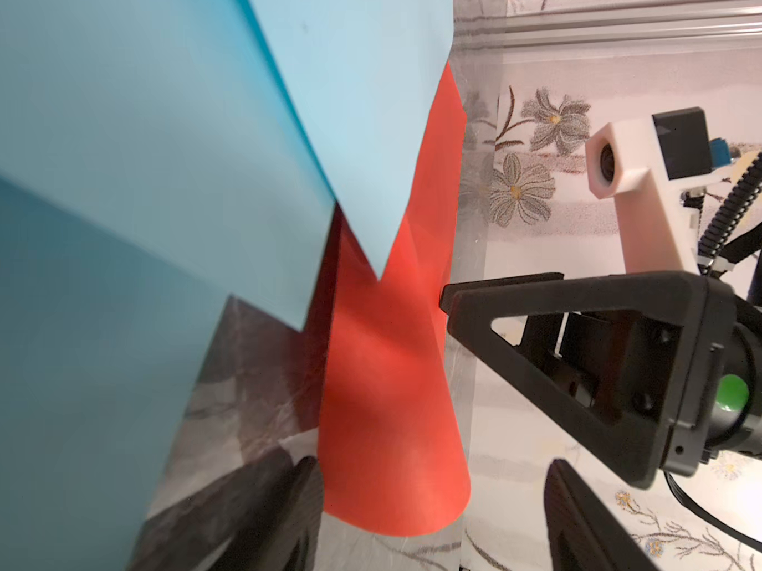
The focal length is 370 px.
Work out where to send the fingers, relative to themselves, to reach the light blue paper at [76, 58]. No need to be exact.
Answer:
To land the fingertips on the light blue paper at [76, 58], translate the gripper 4 centimeters left, 9 centimeters up and 2 centimeters back.
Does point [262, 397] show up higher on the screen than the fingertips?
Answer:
Yes.
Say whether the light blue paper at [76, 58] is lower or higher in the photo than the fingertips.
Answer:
In the photo, the light blue paper at [76, 58] appears higher than the fingertips.
